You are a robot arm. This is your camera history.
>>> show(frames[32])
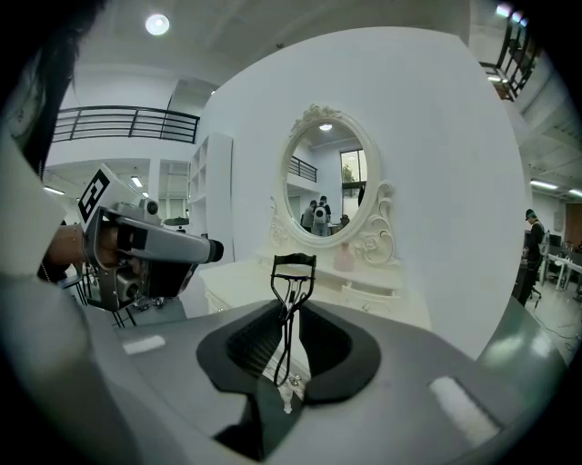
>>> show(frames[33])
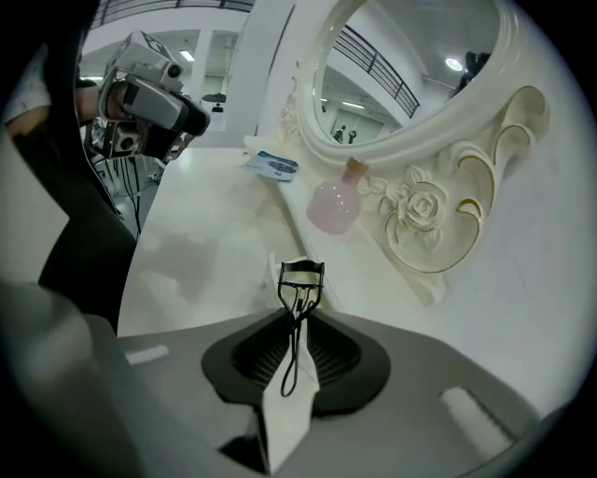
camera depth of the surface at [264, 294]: 20.9 cm.
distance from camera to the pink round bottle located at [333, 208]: 18.8 cm.
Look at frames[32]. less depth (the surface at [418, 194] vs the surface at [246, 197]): The surface at [418, 194].
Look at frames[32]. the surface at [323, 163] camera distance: 61.5 cm.
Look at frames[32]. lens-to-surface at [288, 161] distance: 71.9 cm.
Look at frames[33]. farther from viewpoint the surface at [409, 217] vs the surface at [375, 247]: The surface at [375, 247].
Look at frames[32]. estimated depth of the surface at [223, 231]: 122.2 cm.
